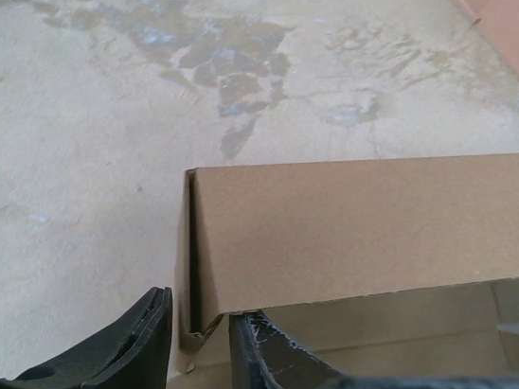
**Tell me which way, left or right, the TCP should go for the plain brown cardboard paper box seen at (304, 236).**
right

